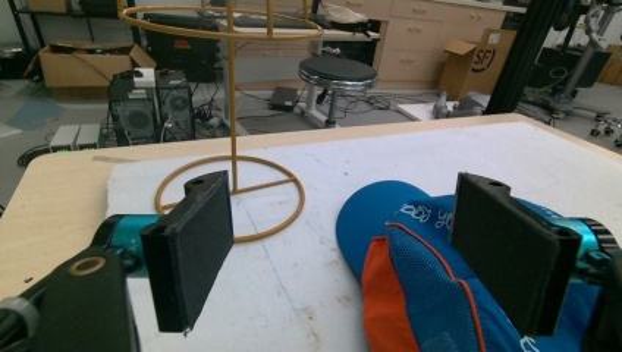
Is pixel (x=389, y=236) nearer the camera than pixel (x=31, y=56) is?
yes
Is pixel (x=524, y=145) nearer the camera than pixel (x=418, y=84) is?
yes
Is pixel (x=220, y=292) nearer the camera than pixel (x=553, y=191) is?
yes
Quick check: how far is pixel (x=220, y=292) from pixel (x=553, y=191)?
Between pixel (x=220, y=292) and pixel (x=553, y=191), the distance is 46.7 centimetres.
